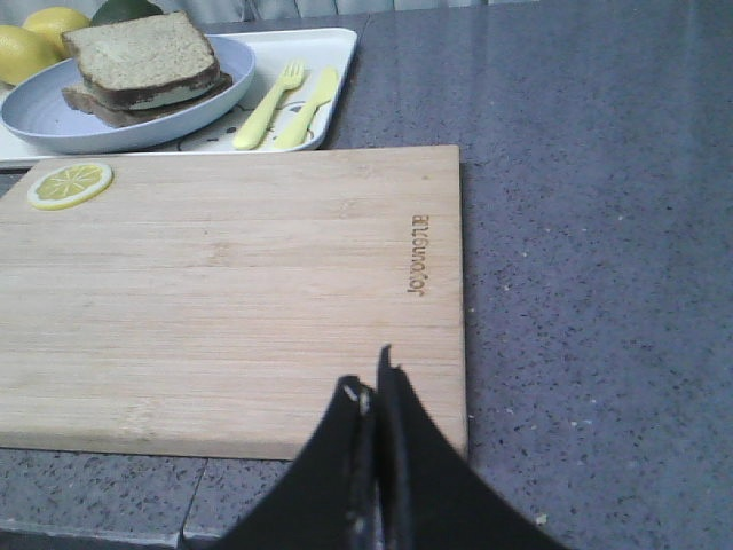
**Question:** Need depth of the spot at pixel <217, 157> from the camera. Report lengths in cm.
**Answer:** The spot at pixel <217, 157> sits about 42.7 cm away.

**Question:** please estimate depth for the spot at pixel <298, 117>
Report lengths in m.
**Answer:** The camera is 0.486 m from the spot at pixel <298, 117>.

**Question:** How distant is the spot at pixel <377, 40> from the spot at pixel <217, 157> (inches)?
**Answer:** Looks like 11.4 in.

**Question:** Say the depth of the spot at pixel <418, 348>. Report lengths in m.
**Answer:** Its depth is about 0.266 m.

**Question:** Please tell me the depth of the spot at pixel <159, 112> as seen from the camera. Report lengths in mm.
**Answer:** 464 mm.

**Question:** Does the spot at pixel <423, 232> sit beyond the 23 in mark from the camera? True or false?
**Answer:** False.

